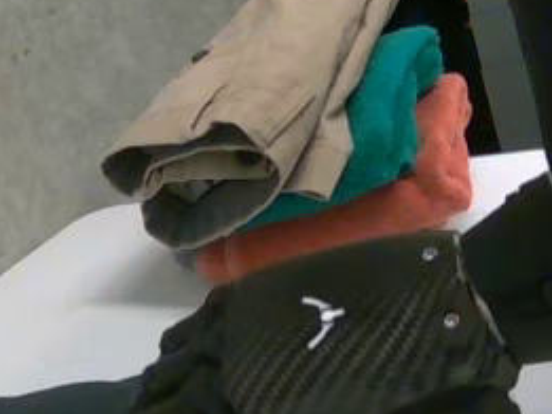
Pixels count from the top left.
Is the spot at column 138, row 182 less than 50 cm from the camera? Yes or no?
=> No
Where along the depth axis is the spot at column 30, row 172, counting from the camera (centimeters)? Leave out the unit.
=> 93.6
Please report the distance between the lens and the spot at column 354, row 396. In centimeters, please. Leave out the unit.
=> 28.2
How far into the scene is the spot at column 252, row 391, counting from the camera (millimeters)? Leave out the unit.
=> 293
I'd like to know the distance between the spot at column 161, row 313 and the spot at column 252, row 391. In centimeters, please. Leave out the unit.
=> 37.9
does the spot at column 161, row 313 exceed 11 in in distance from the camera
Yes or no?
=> Yes
